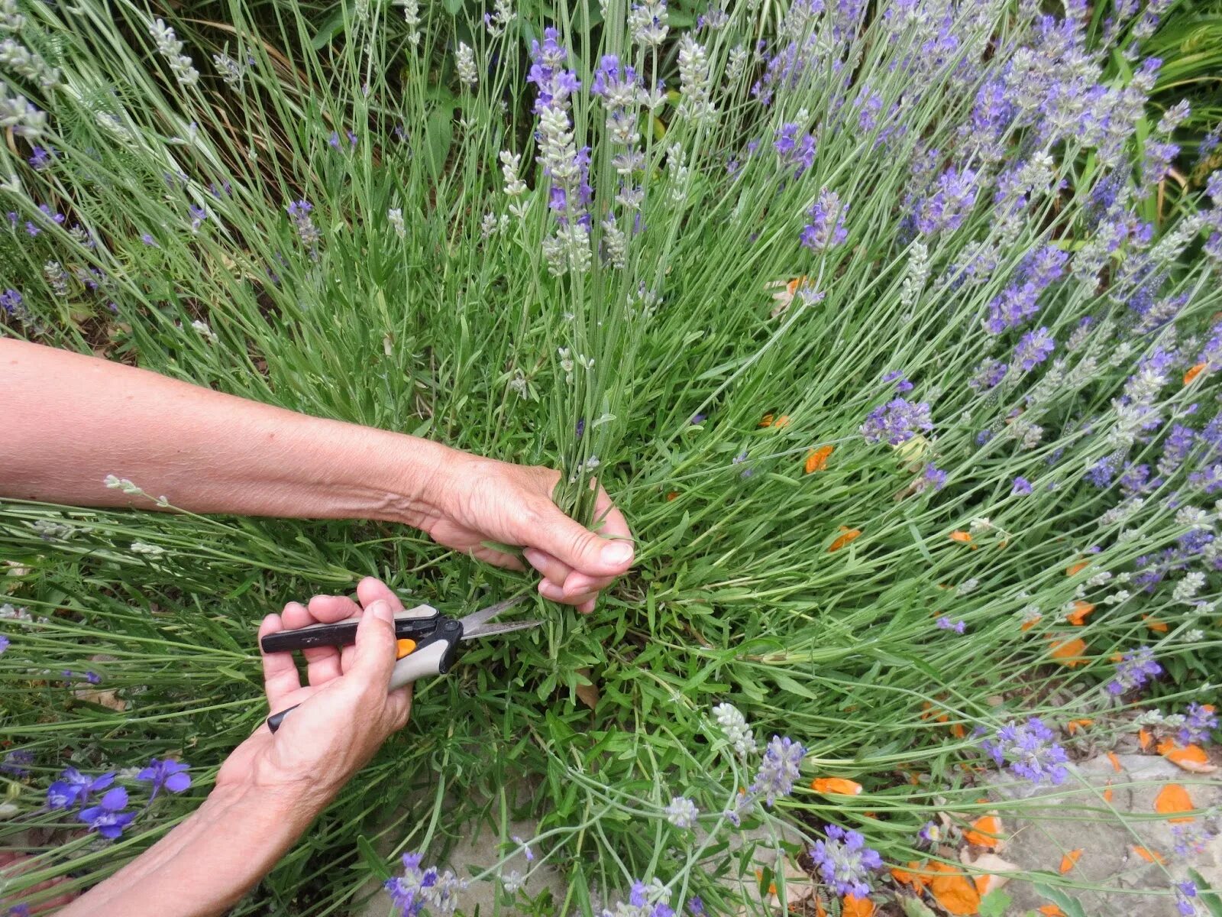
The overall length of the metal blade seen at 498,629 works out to 4.7 cm.
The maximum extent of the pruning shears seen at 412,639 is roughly 15.5 cm.
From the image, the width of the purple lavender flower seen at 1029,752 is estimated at 3.3 cm.
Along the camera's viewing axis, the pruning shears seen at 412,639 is 49.7 cm out.
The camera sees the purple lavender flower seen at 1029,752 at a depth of 45.6 cm.
